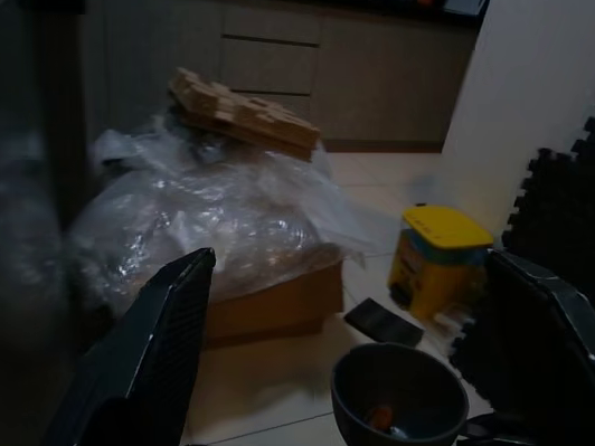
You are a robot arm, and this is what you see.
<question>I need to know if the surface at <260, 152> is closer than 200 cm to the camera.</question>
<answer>yes</answer>
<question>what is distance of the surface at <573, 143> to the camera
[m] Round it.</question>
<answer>The depth is 0.93 m.</answer>
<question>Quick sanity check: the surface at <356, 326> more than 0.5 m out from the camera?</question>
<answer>yes</answer>
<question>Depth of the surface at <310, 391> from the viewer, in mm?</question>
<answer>About 1056 mm.</answer>
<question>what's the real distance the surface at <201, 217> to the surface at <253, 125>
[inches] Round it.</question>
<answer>It comes to 9 in.</answer>
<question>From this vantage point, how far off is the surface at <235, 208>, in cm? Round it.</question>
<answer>About 96 cm.</answer>
